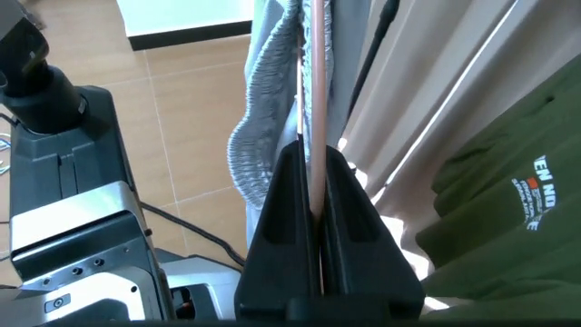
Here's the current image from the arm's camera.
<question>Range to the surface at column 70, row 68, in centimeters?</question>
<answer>I'd say 158.0 centimeters.</answer>
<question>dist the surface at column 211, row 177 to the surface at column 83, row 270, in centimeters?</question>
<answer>Roughly 91.2 centimeters in a straight line.</answer>
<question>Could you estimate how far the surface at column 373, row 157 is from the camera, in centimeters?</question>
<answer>Close to 113.1 centimeters.</answer>
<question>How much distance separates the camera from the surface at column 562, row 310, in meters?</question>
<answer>Roughly 0.327 meters.</answer>
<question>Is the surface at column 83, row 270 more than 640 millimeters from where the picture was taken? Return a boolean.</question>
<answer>False</answer>
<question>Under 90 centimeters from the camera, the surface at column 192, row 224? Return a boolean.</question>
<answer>False</answer>
